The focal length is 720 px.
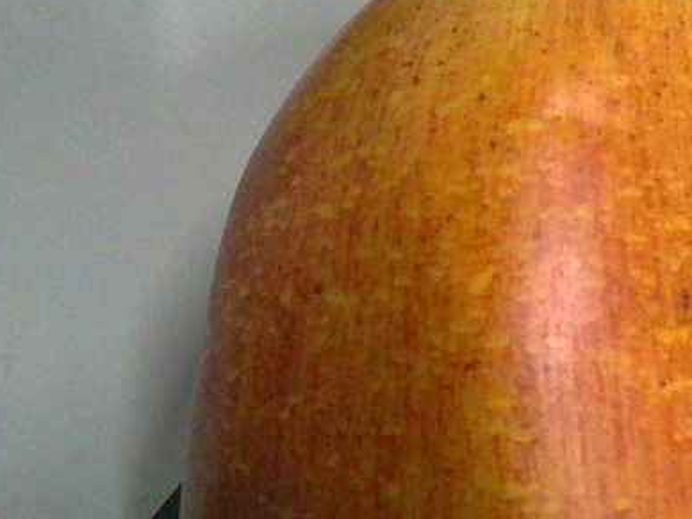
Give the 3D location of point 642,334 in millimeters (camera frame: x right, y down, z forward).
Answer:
(23, 6, 53)

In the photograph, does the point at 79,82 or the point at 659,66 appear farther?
the point at 79,82

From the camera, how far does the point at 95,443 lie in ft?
0.393

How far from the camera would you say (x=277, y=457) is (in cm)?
5.6

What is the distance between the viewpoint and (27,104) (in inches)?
5.34

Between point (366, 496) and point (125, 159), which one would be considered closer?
point (366, 496)

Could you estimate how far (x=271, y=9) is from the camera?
0.447 feet

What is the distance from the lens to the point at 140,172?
13.2 cm

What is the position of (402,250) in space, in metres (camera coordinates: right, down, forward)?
(0.004, -0.001, 0.055)

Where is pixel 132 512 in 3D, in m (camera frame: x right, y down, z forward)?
(-0.037, 0.044, 0.126)

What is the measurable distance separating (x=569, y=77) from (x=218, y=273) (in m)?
0.035

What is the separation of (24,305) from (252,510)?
0.085m

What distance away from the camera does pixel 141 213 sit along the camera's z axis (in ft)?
0.425

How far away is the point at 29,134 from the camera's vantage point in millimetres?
134

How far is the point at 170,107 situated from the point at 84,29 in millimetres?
23

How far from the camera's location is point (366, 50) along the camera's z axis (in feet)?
0.210

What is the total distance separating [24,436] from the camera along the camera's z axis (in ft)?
0.395

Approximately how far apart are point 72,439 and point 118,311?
0.073 ft

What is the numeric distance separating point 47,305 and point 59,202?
0.062 ft

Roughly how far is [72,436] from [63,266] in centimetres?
2.9
